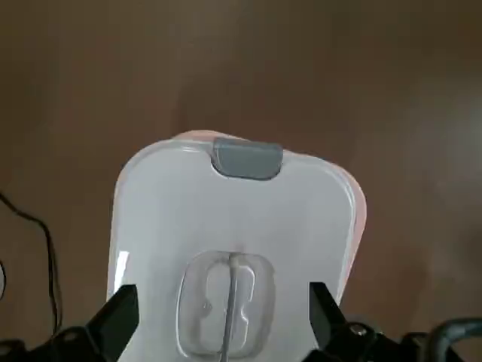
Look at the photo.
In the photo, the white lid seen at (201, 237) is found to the left of the gripper.
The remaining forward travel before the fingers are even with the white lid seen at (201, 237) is 13 cm.
